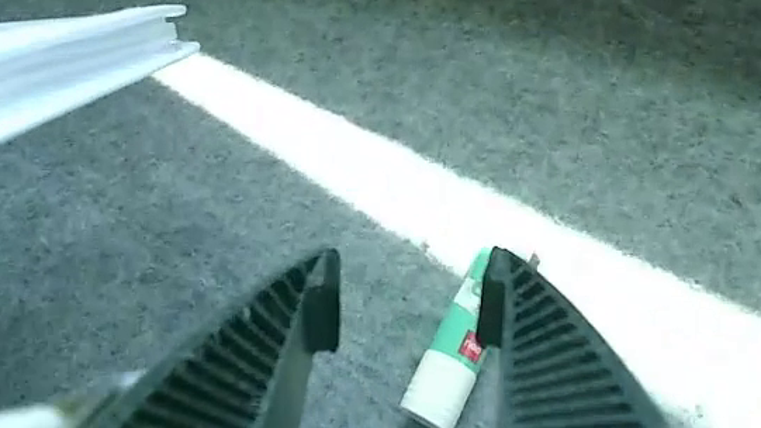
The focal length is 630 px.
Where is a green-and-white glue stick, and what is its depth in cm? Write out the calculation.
Location: (450, 365)
Endpoints: (437, 328), (483, 349)
Size in pixels = √((483 − 437)² + (349 − 328)²) = 51 px
True size ≈ 1.7 cm
Distance = focal length × true size / size in pixels = 630 × 1.7 / 51 = 21.0 cm
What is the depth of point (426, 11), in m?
0.342
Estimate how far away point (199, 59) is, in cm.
35.3
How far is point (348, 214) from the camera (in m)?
0.278
